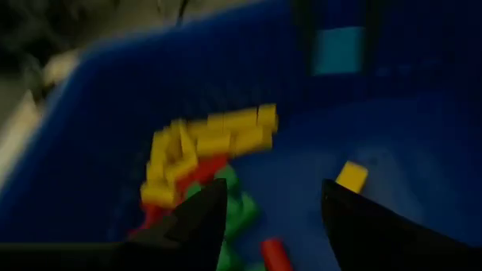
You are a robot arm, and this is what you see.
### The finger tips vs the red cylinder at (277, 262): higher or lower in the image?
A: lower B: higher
B

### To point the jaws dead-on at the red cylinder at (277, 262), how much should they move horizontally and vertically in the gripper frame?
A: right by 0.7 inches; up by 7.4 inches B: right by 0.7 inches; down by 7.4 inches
B

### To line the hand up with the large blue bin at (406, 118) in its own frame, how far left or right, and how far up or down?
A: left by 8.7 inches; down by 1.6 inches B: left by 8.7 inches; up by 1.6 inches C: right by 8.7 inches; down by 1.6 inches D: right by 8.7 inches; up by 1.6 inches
C

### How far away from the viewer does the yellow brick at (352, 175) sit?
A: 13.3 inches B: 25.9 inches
A

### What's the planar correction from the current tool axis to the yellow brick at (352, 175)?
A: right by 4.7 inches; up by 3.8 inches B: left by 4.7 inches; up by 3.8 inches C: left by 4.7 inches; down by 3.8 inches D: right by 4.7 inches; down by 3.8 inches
D

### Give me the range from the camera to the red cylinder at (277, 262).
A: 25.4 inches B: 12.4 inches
B

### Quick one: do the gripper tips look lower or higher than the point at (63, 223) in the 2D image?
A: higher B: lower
A

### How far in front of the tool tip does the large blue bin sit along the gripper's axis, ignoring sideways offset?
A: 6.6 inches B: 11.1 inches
B

